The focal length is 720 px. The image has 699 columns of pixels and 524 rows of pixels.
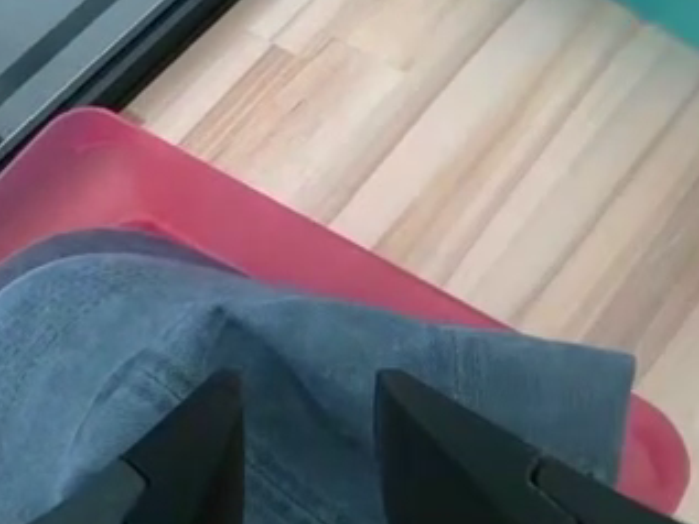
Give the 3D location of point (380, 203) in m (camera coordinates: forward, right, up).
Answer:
(0.342, 0.013, 0.027)

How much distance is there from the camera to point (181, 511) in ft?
0.204

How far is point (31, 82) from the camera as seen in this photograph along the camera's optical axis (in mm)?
1540

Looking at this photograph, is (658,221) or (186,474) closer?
(186,474)

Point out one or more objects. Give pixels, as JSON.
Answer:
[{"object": "grey-blue hat", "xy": [197, 329]}]

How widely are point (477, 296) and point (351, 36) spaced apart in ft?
0.548

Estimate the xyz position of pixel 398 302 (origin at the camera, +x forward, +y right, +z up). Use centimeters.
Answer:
(26.0, 1.6, -1.5)

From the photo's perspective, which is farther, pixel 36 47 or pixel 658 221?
pixel 36 47

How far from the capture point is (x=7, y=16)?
5.428 feet

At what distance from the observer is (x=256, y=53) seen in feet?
1.289

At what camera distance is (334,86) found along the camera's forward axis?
1.242ft

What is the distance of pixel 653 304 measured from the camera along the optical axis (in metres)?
0.313

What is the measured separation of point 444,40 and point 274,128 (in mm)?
102

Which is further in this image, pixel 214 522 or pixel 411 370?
pixel 411 370

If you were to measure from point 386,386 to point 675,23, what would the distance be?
1.114ft

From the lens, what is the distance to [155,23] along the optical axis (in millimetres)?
395

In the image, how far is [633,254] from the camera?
0.324 metres

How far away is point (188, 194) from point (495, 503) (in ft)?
0.812
